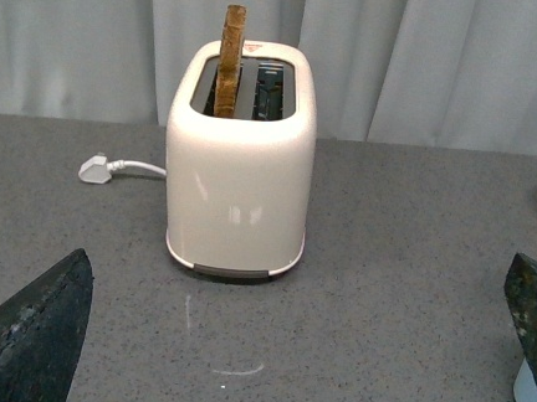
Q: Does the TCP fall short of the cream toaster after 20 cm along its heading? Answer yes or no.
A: yes
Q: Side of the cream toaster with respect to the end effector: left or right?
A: left
